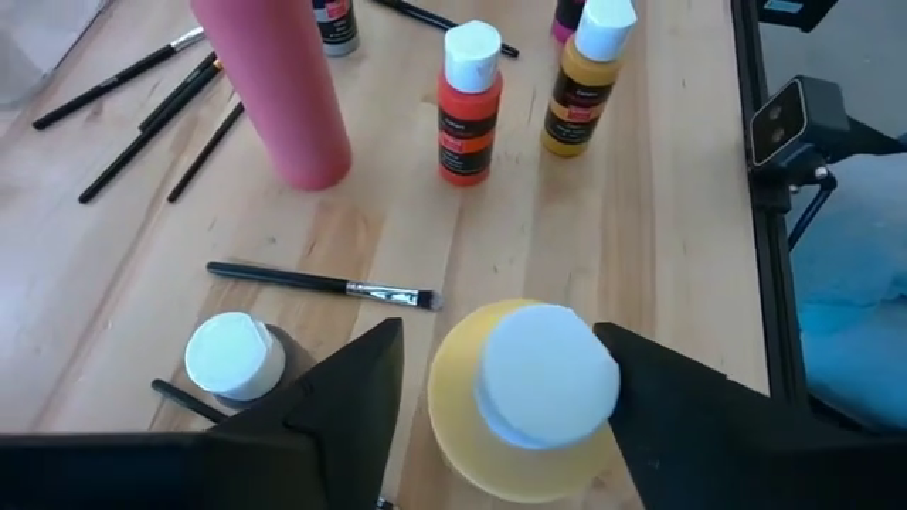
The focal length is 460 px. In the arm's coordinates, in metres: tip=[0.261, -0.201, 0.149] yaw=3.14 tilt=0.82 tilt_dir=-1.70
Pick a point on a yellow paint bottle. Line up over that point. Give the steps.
Yellow paint bottle: pixel (523, 401)
Going straight down, the gripper lands at: (499, 339)
Error right in the image ≈ 0.000 m
Error up in the image ≈ -0.017 m
Image right, in the arm's axes = (cos(yaw), sin(yaw)) = (cos(3.14), sin(3.14)) = (-1.000, 0.002)
Image up, in the arm's axes = (-sin(yaw), cos(yaw)) = (-0.002, -1.000)
Move = error right · image right + error up · image up = 0.000 · (-1.000, 0.002) + (-0.017) · (-0.002, -1.000) = (0.000, 0.017) m
Target = tip + move = (0.261, -0.201) + (0.000, 0.017) = (0.261, -0.184) m
Distance to move = √(0.000² + 0.017²) = 0.017 m
Already lined up (within 0.02 m)? 0.017 < 0.02, so yes
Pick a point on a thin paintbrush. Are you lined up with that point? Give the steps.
Thin paintbrush: pixel (319, 285)
Going straight down, the gripper lands at: (499, 339)
Error right in the image ≈ -0.071 m
Error up in the image ≈ 0.072 m
Image right, in the arm's axes = (cos(yaw), sin(yaw)) = (cos(3.14), sin(3.14)) = (-1.000, 0.002)
Image up, in the arm's axes = (-sin(yaw), cos(yaw)) = (-0.002, -1.000)
Move = error right · image right + error up · image up = -0.071 · (-1.000, 0.002) + 0.072 · (-0.002, -1.000) = (0.071, -0.072) m
Target = tip + move = (0.261, -0.201) + (0.071, -0.072) = (0.332, -0.273) m
Distance to move = √(0.071² + (-0.072)²) = 0.101 m
Lined up (within 0.02 m)? 0.101 ≥ 0.02, so no
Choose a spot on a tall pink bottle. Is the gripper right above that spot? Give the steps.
Tall pink bottle: pixel (277, 85)
Going straight down, the gripper lands at: (499, 339)
Error right in the image ≈ -0.088 m
Error up in the image ≈ 0.137 m
Image right, in the arm's axes = (cos(yaw), sin(yaw)) = (cos(3.14), sin(3.14)) = (-1.000, 0.002)
Image up, in the arm's axes = (-sin(yaw), cos(yaw)) = (-0.002, -1.000)
Move = error right · image right + error up · image up = -0.088 · (-1.000, 0.002) + 0.137 · (-0.002, -1.000) = (0.088, -0.137) m
Target = tip + move = (0.261, -0.201) + (0.088, -0.137) = (0.349, -0.338) m
Distance to move = √(0.088² + (-0.137)²) = 0.163 m
Lined up (within 0.02 m)? 0.163 ≥ 0.02, so no
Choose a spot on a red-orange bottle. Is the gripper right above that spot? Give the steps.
Red-orange bottle: pixel (468, 102)
Going straight down, the gripper lands at: (499, 339)
Error right in the image ≈ 0.004 m
Error up in the image ≈ 0.141 m
Image right, in the arm's axes = (cos(yaw), sin(yaw)) = (cos(3.14), sin(3.14)) = (-1.000, 0.002)
Image up, in the arm's axes = (-sin(yaw), cos(yaw)) = (-0.002, -1.000)
Move = error right · image right + error up · image up = 0.004 · (-1.000, 0.002) + 0.141 · (-0.002, -1.000) = (-0.004, -0.141) m
Target = tip + move = (0.261, -0.201) + (-0.004, -0.141) = (0.257, -0.342) m
Distance to move = √((-0.004)² + (-0.141)²) = 0.141 m
Lined up (within 0.02 m)? 0.141 ≥ 0.02, so no
